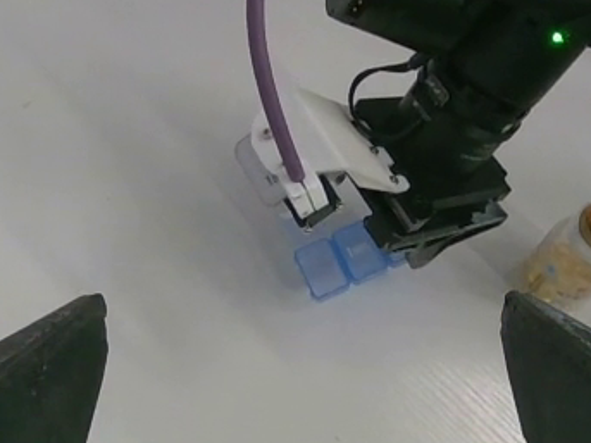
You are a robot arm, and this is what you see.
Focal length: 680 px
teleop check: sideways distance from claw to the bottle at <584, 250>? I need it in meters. Right: 0.171 m
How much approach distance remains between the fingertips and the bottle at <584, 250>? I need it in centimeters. 17.1 cm
